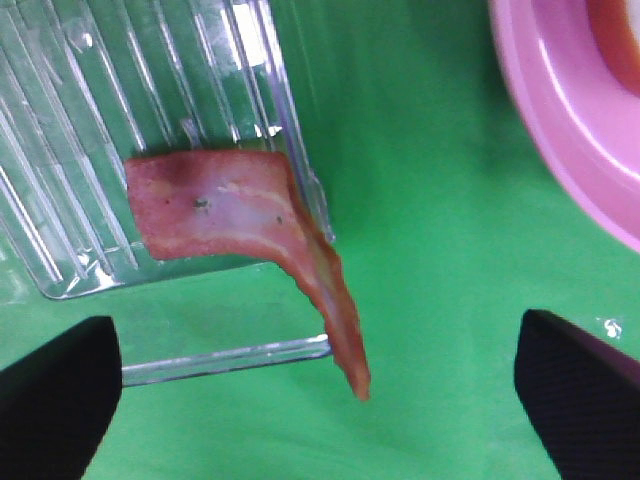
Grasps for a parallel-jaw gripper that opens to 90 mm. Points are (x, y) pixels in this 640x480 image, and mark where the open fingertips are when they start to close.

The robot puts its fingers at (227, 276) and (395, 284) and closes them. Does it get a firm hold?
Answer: Yes

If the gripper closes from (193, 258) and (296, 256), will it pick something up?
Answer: No

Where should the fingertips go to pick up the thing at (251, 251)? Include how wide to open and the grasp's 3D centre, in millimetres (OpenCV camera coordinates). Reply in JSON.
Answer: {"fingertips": [[119, 254], [370, 260]], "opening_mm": 90, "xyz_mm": [-26, 14, 178]}

